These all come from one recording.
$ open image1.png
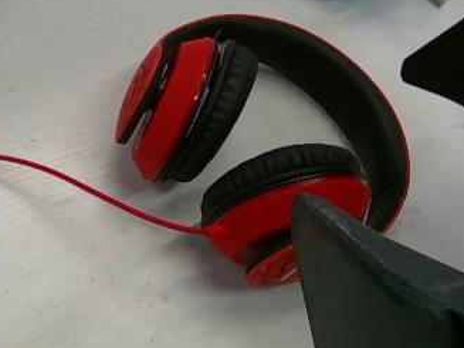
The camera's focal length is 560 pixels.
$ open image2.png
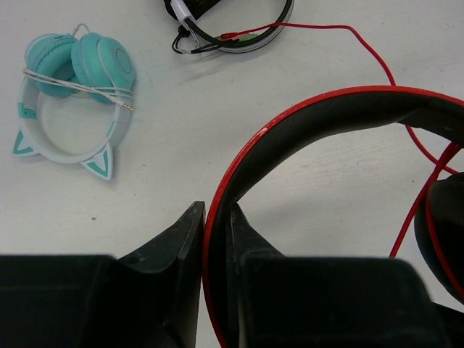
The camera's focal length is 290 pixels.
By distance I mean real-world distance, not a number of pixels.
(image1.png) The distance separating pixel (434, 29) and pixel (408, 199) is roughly one hundred ninety-four millimetres.
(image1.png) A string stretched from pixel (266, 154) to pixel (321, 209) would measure one hundred forty-six millimetres.
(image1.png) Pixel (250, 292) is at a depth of three hundred twenty-four millimetres.
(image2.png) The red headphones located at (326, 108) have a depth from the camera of one hundred twenty-nine millimetres.
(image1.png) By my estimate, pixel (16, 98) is three hundred thirty millimetres from the camera.
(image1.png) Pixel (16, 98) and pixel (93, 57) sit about sixty-three millimetres from each other.
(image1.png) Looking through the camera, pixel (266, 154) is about two hundred seventy-seven millimetres away.
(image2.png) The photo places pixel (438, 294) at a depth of three hundred ten millimetres.
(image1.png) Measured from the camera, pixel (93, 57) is three hundred sixty-six millimetres away.
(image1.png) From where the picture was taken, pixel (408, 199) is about four hundred millimetres away.
